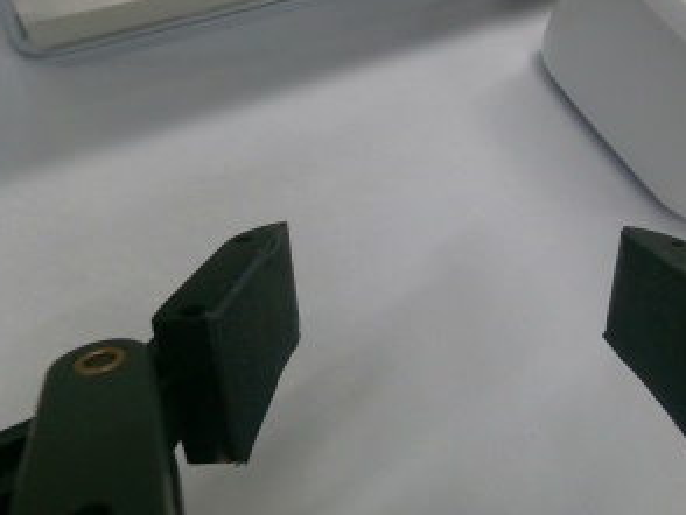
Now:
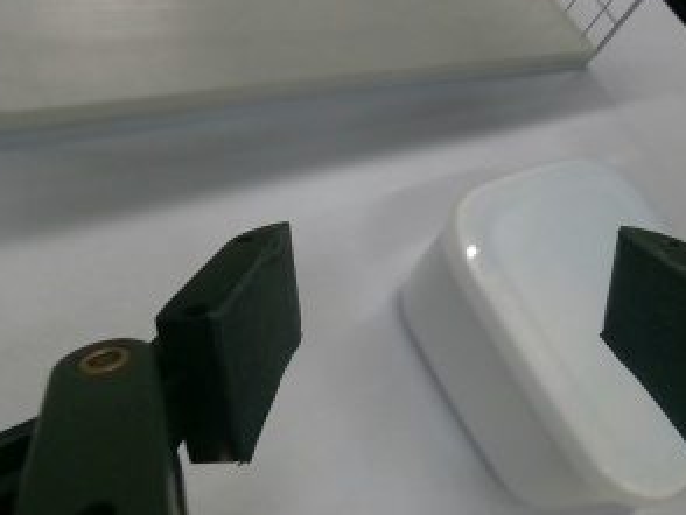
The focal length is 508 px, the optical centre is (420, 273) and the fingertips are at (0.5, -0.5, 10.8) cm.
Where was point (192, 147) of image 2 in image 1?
[260, 44]
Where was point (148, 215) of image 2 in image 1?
[222, 116]
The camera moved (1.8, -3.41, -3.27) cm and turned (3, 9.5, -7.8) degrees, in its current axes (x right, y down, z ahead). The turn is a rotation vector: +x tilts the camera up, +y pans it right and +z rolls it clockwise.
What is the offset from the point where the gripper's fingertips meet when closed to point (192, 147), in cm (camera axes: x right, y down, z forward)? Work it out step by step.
Match in image 1: (260, 44)
Lens distortion: small
With the camera's turn undone = (260, 44) rotated by (-3, -9.5, 7.8) degrees = (200, 36)
Disparity in y = 36 - 147 = -111 px
Pixels from centre = 36 - 273 = -237 px
Depth = (focal length * move down - pixels from centre * move ahead) / disparity = (508 * (-3.41) - (-237) * (-3.27)) / (-111) = (-1732.28 - 774.99) / (-111) = -2507.27 / (-111) = 22.6 cm
Right of the camera = (x - centre x) * depth / focal length = (192 - 420) * 22.6 / 508 = -10.1 cm
Down from the camera = (y - centre y) * depth / focal length = (147 - 273) * 22.6 / 508 = -5.6 cm
From the fingertips = (right, down, depth) - fingertips = (-10.1, -5.6, 22.6) - (0.5, -0.5, 10.8) = (-10.6, -5.1, 11.8) cm
Would the fingertips close on that exact spot? no
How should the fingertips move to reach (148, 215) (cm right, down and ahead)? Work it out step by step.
Match in image 1: (222, 116)
Lens distortion: small
With the camera's turn undone = (222, 116) rotated by (-3, -9.5, 7.8) degrees = (146, 101)
Disparity in y = 101 - 215 = -114 px
Pixels from centre = 101 - 273 = -172 px
Depth = (focal length * move down - pixels from centre * move ahead) / disparity = (508 * (-3.41) - (-172) * (-3.27)) / (-114) = (-1732.28 - 562.44) / (-114) = -2294.72 / (-114) = 20.1 cm
Right of the camera = (x - centre x) * depth / focal length = (148 - 420) * 20.1 / 508 = -10.8 cm
Down from the camera = (y - centre y) * depth / focal length = (215 - 273) * 20.1 / 508 = -2.3 cm
From the fingertips = (right, down, depth) - fingertips = (-10.8, -2.3, 20.1) - (0.5, -0.5, 10.8) = (-11.3, -1.8, 9.3) cm
Would the fingertips close on that exact spot? no
